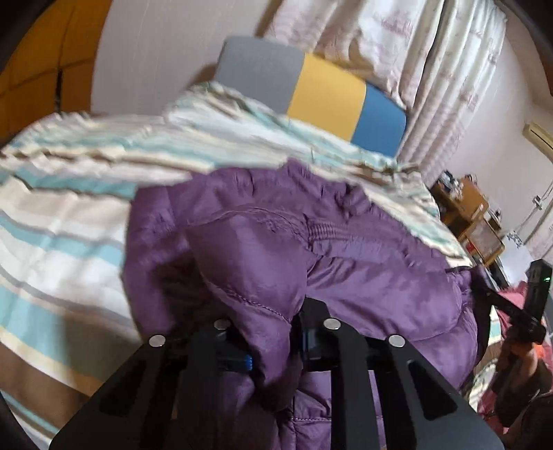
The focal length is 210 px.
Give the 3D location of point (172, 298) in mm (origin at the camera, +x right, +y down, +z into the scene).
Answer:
(-80, 51, 144)

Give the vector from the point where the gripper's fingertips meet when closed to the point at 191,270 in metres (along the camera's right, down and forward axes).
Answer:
(-0.069, -0.004, 0.031)

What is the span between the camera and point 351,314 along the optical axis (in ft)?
0.56

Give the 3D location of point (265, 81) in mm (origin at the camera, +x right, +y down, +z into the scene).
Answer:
(-52, -667, 782)

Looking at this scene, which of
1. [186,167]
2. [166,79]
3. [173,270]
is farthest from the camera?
[166,79]

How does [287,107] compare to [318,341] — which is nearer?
[318,341]

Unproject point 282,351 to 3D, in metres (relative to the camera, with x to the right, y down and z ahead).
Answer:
(0.002, 0.049, 0.079)

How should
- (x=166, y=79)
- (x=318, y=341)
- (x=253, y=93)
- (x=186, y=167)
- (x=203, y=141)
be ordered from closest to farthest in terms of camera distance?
(x=318, y=341) < (x=186, y=167) < (x=203, y=141) < (x=253, y=93) < (x=166, y=79)

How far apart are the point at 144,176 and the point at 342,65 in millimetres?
1172

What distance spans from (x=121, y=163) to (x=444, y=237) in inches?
32.51

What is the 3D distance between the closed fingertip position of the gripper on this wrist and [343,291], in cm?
8.3

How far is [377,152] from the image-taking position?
1.09 meters

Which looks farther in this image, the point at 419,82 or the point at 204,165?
the point at 419,82

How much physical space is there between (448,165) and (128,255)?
2.34 metres

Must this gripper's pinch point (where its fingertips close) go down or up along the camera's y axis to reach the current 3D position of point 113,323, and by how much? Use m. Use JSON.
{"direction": "down", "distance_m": 0.037}

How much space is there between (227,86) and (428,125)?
1.27 metres

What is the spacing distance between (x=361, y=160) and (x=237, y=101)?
0.66 m

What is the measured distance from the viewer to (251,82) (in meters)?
0.78

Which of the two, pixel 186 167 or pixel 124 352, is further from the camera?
pixel 186 167

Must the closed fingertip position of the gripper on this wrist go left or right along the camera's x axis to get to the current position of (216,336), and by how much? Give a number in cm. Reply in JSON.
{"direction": "left", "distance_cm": 2.2}

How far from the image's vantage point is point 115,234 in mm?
173

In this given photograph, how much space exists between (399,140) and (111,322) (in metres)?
1.46

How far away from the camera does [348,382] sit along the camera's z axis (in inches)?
1.90

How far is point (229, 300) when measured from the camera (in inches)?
3.17

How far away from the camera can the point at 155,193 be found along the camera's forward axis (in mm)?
205

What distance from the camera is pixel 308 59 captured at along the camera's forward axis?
77.2cm

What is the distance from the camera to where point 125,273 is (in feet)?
0.48
